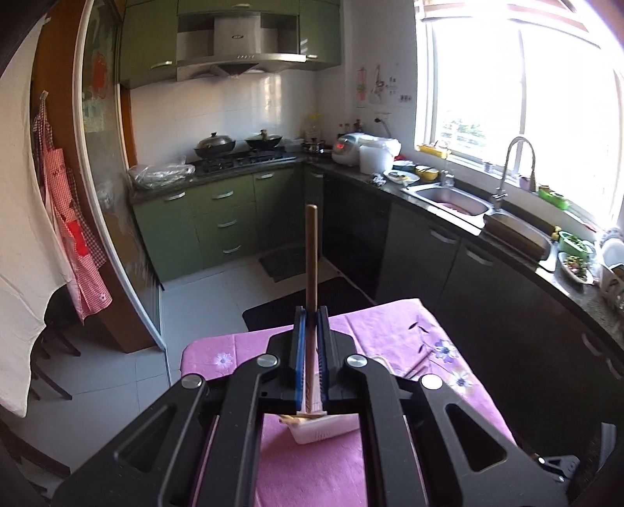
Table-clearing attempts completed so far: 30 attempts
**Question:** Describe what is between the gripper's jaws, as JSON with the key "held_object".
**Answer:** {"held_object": "a long, thin brown stick"}

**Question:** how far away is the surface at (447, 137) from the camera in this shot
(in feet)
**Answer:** 4.3

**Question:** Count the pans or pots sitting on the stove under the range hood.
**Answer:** There are two pans or pots on the stove.

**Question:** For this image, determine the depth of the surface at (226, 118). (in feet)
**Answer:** 5.7

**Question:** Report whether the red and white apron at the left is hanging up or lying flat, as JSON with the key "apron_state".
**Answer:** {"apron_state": "hanging up"}

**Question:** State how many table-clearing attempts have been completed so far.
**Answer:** So far, 30 attempts have been completed.

